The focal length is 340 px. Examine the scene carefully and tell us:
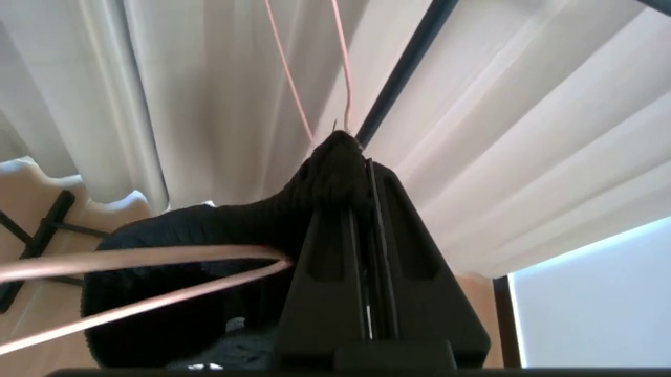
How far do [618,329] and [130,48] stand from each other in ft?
4.908

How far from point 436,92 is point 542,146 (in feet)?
0.959

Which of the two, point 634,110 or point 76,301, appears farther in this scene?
point 76,301

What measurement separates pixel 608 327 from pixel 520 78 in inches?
36.01

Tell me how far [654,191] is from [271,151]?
101.0 cm

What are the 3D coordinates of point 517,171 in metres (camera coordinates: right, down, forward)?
(0.466, -0.049, 0.839)

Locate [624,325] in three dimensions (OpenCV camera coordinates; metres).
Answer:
(0.874, 0.401, 0.987)

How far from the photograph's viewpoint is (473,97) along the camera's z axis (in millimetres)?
661

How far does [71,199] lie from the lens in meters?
1.195

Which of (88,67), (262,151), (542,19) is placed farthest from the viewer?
(262,151)

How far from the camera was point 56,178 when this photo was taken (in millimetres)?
1197

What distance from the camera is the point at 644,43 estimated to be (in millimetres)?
515

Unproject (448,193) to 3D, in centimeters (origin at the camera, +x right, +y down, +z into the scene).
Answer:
(33.4, 0.7, 96.6)

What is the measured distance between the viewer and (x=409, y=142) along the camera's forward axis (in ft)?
2.633

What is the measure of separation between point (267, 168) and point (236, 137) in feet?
0.524

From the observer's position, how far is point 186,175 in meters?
1.090

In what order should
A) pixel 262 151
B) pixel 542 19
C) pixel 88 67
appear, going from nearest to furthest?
1. pixel 542 19
2. pixel 88 67
3. pixel 262 151

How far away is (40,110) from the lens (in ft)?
2.928

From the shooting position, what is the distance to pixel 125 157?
1058mm

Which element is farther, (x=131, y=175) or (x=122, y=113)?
(x=131, y=175)

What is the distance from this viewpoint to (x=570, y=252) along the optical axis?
1.214m

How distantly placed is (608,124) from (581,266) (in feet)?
2.324

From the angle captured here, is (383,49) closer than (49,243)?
Yes
